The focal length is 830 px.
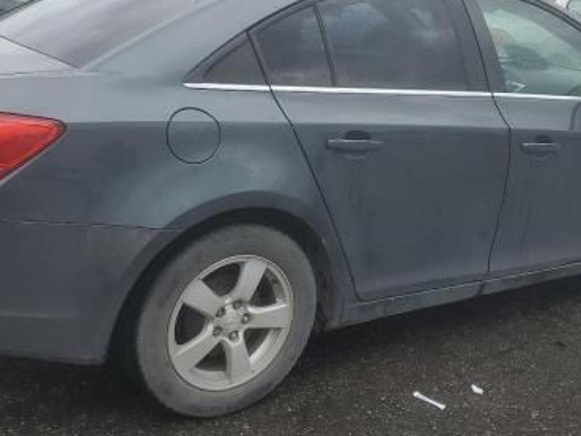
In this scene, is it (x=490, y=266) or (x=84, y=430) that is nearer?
(x=84, y=430)

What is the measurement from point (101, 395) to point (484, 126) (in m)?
1.79

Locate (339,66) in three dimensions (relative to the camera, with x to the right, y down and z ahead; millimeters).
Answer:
(179, -554, 3018)

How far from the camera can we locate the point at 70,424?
9.42 ft

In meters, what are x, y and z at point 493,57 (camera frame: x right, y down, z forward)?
(0.84, -0.67, 3.40)

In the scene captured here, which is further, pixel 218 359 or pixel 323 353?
pixel 323 353

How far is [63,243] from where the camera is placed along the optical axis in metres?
2.50

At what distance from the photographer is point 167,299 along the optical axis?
106 inches

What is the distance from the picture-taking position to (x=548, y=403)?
3240mm

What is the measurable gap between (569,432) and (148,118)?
1.89 meters

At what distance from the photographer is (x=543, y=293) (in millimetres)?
4396

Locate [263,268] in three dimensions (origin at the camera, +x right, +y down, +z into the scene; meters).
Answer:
(-0.09, 0.17, 2.84)

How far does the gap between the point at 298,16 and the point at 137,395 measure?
149 centimetres

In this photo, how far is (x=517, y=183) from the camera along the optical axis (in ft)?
11.3

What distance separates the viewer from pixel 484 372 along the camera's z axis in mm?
3456

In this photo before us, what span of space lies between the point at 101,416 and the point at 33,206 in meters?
0.87

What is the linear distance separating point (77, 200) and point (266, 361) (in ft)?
3.08

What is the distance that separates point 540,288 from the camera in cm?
446

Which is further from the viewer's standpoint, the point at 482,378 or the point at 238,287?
the point at 482,378

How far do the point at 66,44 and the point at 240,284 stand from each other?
1030mm

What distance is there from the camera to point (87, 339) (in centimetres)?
262
